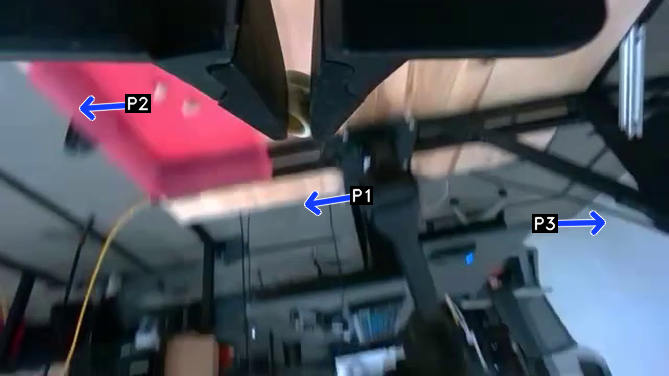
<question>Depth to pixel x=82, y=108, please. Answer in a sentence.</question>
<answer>The z-distance from the camera to pixel x=82, y=108 is 38 centimeters.</answer>
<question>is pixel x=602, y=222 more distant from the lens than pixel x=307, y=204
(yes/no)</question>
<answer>yes</answer>
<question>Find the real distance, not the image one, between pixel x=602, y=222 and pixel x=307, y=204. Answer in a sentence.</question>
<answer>A straight line from pixel x=602, y=222 to pixel x=307, y=204 would be 244 centimeters long.</answer>
